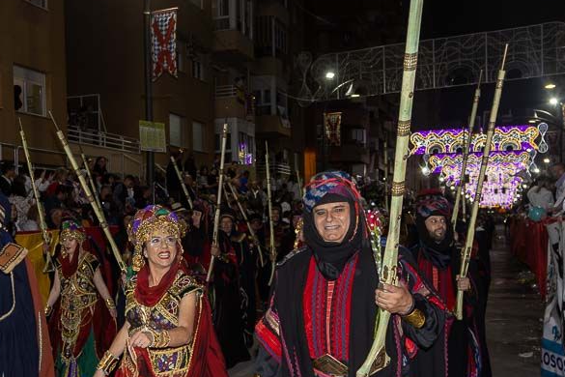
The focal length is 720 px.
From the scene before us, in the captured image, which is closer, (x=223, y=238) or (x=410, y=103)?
(x=410, y=103)

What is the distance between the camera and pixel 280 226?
1477 centimetres

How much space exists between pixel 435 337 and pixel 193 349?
4.85 feet

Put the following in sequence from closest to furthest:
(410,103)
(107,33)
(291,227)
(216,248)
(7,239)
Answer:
(410,103)
(7,239)
(216,248)
(291,227)
(107,33)

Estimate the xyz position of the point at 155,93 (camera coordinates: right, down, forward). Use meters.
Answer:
(-4.55, -3.39, 25.69)

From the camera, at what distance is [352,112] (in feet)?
199

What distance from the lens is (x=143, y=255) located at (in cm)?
434

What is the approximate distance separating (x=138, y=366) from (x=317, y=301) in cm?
123

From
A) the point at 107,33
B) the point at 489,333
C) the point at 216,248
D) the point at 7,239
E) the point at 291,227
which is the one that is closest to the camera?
the point at 7,239

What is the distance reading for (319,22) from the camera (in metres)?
53.7

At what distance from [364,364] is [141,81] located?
74.8 feet

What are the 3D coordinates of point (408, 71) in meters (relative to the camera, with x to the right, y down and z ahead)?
(0.46, -0.43, 2.83)

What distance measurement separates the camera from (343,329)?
3489 millimetres

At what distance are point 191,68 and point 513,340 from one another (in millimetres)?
20204

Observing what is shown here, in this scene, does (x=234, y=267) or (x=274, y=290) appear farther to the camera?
(x=234, y=267)

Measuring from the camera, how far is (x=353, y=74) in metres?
35.2

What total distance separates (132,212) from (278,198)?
1323 cm

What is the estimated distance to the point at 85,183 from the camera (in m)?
5.77

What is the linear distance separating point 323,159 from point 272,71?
16343 mm

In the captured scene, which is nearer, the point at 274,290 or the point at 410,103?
the point at 410,103

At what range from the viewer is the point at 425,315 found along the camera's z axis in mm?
3389

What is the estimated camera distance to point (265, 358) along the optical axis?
3.60m

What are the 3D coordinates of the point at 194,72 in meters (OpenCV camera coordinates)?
(-3.58, -4.61, 29.19)
